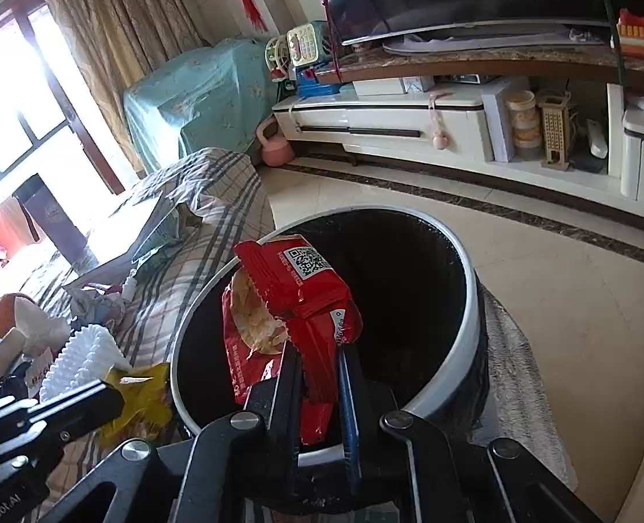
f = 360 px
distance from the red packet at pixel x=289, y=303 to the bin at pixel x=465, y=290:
9.9 cm.
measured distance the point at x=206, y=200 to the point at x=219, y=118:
137.0 cm.
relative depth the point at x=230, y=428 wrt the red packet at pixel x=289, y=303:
-5.5 cm.
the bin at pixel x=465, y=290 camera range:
17.7 cm.
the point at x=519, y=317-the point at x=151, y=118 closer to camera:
The point at x=519, y=317.
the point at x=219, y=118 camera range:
164.7 cm.
